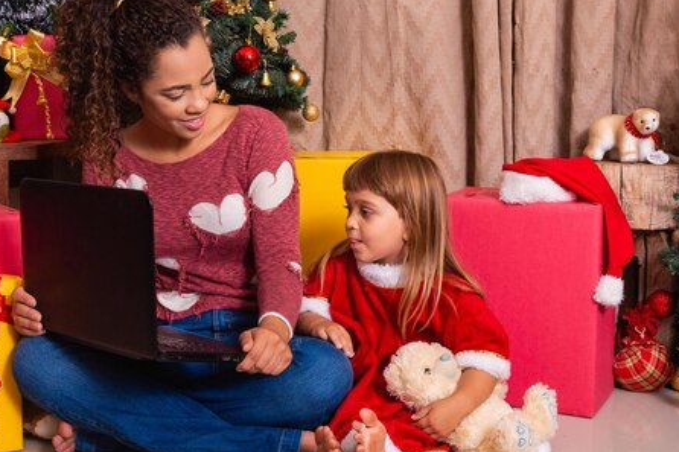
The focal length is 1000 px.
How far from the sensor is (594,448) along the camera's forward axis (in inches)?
67.4

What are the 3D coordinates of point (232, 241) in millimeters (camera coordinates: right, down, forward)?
(-176, 25, 1647)

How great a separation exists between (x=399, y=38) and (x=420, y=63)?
0.27ft

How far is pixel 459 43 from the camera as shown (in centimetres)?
239

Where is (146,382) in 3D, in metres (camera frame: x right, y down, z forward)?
(-0.31, 0.25, 1.62)

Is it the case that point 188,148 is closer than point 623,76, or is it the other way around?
point 188,148

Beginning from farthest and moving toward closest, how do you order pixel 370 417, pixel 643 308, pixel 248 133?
1. pixel 643 308
2. pixel 248 133
3. pixel 370 417

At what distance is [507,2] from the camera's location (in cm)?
226

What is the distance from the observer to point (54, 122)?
88.6 inches

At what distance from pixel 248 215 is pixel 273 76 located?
76 cm

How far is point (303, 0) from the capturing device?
8.21ft

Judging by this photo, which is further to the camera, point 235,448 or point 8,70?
point 8,70

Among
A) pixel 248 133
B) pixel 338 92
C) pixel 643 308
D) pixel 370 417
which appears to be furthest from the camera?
pixel 338 92

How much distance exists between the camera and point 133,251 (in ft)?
4.62

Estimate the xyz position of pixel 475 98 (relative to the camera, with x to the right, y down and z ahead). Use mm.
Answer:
(315, -296, 2315)

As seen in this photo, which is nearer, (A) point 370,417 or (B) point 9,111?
(A) point 370,417

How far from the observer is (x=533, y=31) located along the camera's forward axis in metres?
2.24

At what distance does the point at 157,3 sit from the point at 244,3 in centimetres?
72

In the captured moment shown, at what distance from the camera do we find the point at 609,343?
2.01m

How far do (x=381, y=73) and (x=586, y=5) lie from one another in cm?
52

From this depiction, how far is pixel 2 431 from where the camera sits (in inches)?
65.3

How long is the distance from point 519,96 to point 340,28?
51 centimetres

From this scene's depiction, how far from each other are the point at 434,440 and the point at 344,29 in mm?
1264
